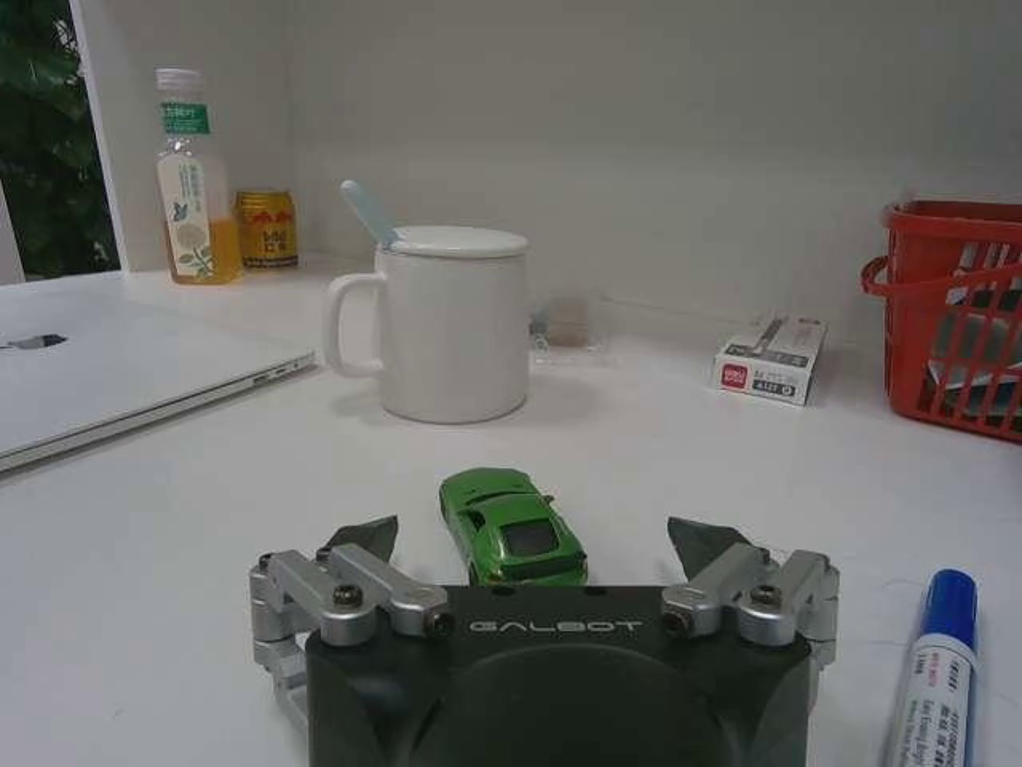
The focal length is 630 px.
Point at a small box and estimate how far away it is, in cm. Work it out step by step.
Position in the image: (770, 357)
Endpoints: (725, 345), (814, 364)
Apparent size = √((814 − 725)² + (364 − 345)²) = 91 px
True size ≈ 5.6 cm
Depth = focal length × true size / apparent size = 630 × 5.6 / 91 = 38.8 cm
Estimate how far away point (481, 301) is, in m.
0.324
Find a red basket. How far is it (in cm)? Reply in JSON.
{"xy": [958, 320], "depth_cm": 32.7}
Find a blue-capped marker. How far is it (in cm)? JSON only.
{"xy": [934, 673], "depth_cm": 16.6}
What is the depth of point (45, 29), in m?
1.947
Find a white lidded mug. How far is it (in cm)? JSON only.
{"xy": [439, 328], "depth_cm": 32.5}
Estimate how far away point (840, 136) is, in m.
0.479
